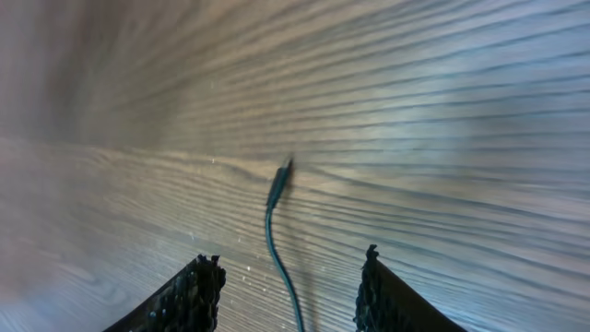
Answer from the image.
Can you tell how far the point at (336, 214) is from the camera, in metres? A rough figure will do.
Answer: The point at (336, 214) sits about 0.19m away.
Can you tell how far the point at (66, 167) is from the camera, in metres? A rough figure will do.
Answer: The point at (66, 167) sits about 0.38m away.
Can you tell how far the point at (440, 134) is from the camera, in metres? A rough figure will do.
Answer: The point at (440, 134) sits about 0.15m away.
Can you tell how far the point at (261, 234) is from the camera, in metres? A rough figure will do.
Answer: The point at (261, 234) sits about 0.22m away.
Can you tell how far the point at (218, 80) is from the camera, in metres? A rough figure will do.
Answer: The point at (218, 80) sits about 0.23m away.
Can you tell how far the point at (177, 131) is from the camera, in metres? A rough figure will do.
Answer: The point at (177, 131) sits about 0.26m away.
